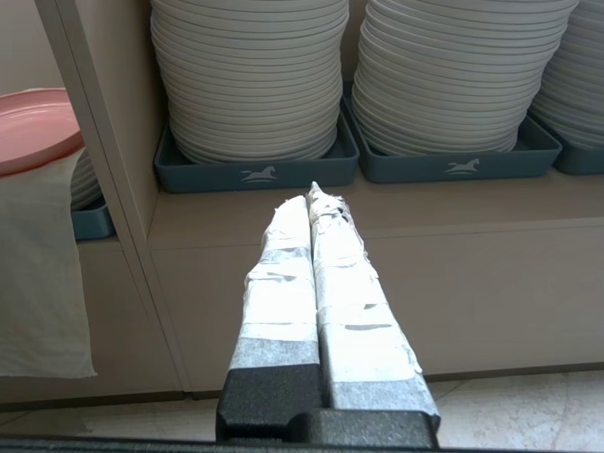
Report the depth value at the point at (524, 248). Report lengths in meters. around 0.510 m
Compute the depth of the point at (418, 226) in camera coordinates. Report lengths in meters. around 0.473 m
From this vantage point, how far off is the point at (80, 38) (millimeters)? around 301 mm
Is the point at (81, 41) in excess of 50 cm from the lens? nope
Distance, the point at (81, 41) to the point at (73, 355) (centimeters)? around 39.9 cm
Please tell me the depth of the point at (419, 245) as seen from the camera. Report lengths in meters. around 0.483 m
